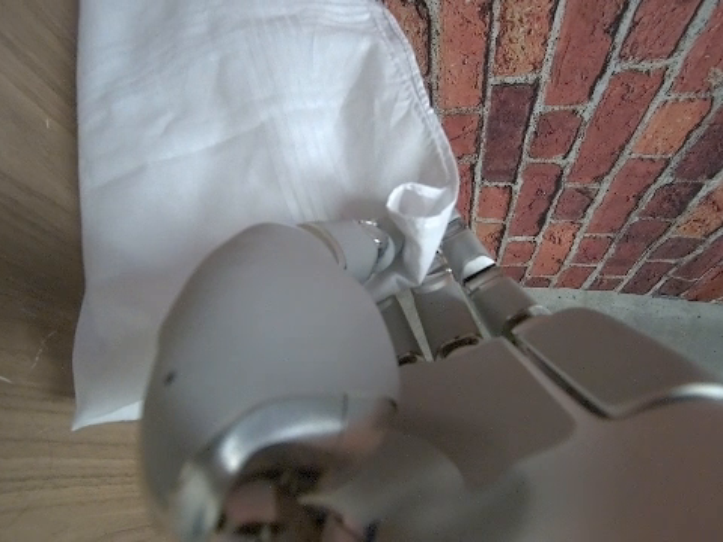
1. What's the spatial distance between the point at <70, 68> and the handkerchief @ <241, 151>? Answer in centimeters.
10.5
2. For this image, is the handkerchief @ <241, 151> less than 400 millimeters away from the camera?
yes
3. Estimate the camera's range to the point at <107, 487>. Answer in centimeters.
21.1
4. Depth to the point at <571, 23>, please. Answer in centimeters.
39.3
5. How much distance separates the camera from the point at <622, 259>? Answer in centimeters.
73.3
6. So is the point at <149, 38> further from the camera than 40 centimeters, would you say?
no
